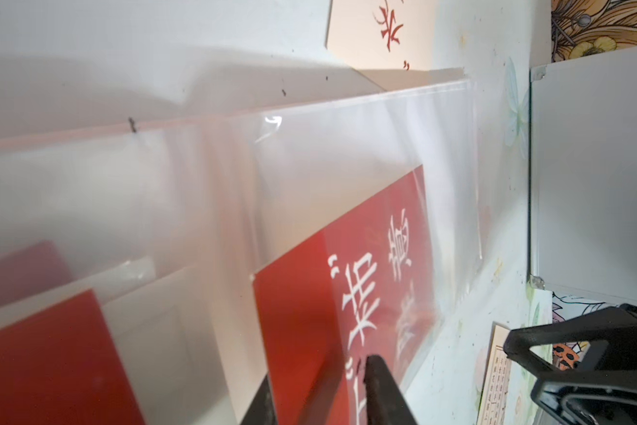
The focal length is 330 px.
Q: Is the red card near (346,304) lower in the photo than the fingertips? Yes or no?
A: no
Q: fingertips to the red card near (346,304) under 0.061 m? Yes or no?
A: yes
